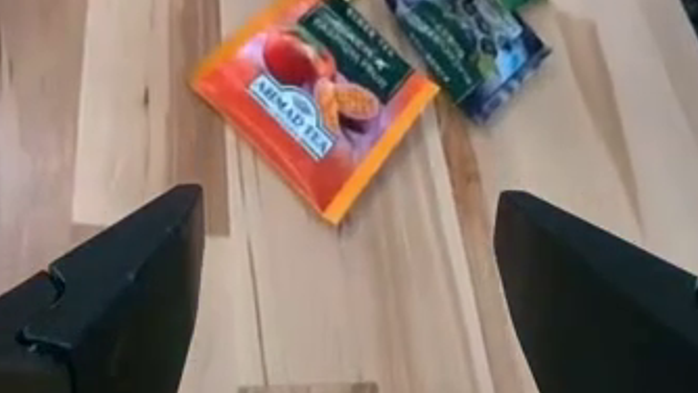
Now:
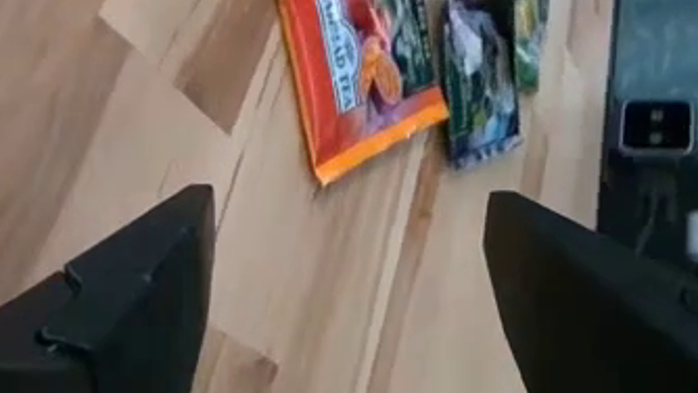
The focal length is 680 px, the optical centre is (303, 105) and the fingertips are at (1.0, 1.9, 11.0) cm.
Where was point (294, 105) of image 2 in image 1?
[277, 176]
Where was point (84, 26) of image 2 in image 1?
[66, 236]
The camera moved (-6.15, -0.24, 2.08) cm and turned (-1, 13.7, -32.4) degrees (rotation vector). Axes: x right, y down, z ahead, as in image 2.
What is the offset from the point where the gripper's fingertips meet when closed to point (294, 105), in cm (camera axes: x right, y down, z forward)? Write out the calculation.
In image 1: (277, 176)
Lens distortion: small
Without the rotation = (277, 176) rotated by (1, -13.7, 32.4) degrees = (86, 95)
Parallax in x = 86 − 294 = -208 px
Pixels from centre = 86 − 303 = -217 px
Depth = (focal length × move right − pixels from centre × move ahead) / parallax = (680 × (-6.15) − (-217) × 2.08) / (-208) = (-4182 − (-451.36)) / (-208) = -3730.64 / (-208) = 17.9 cm
Right of the camera = (x − centre x) × depth / focal length = (294 − 303) × 17.9 / 680 = -0.2 cm
Down from the camera = (y − centre y) × depth / focal length = (105 − 105) × 17.9 / 680 = 0.0 cm
From the fingertips = (right, down, depth) − fingertips = (-0.2, 0.0, 17.9) − (1.0, 1.9, 11.0) = (-1.2, -1.9, 6.9) cm
Between the fingers? no
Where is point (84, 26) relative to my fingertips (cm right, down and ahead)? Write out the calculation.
In image 1: (66, 236)
Lens distortion: small
Without the rotation = (66, 236) rotated by (1, -13.7, 32.4) degrees = (-165, 25)
Parallax in x = -165 − 84 = -249 px
Pixels from centre = -165 − 303 = -468 px
Depth = (focal length × move right − pixels from centre × move ahead) / parallax = (680 × (-6.15) − (-468) × 2.08) / (-249) = (-4182 − (-973.44)) / (-249) = -3208.56 / (-249) = 12.9 cm
Right of the camera = (x − centre x) × depth / focal length = (84 − 303) × 12.9 / 680 = -4.2 cm
Down from the camera = (y − centre y) × depth / focal length = (26 − 105) × 12.9 / 680 = -1.5 cm
From the fingertips = (right, down, depth) − fingertips = (-4.2, -1.5, 12.9) − (1.0, 1.9, 11.0) = (-5.2, -3.4, 1.9) cm
Between the fingers? no
